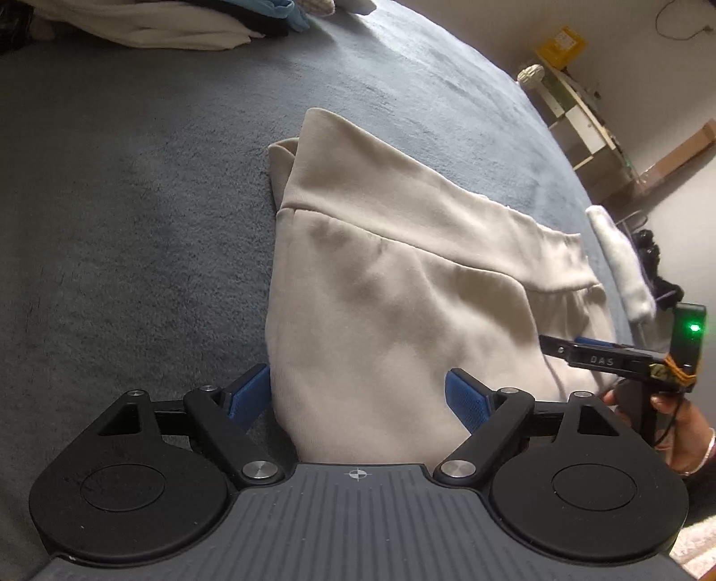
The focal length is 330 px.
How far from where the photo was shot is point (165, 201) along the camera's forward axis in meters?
0.16

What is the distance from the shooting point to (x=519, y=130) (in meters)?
0.61

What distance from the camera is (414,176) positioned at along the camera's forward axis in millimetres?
243

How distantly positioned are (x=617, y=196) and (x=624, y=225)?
19.6 cm

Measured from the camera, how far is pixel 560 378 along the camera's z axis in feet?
0.93

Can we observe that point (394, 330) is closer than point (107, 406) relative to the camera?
No

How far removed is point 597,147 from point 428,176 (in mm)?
1510

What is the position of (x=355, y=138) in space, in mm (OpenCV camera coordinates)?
(-3, -109, 217)

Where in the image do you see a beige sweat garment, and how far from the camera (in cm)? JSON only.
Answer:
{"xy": [394, 286], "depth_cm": 19.1}

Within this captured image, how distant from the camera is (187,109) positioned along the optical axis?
192 mm

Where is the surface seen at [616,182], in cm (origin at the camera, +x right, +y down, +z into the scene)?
(138.5, -59.7, 133.1)

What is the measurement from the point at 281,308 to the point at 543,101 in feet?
6.24

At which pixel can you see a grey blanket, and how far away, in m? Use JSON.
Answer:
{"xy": [134, 201], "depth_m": 0.152}

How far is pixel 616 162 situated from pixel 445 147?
1.56 m

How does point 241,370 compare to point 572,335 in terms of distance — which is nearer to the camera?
point 241,370

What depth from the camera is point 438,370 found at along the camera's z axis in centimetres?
18.8

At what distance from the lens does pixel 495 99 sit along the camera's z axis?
62.1 cm

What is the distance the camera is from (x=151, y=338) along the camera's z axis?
136 millimetres

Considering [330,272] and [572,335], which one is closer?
[330,272]
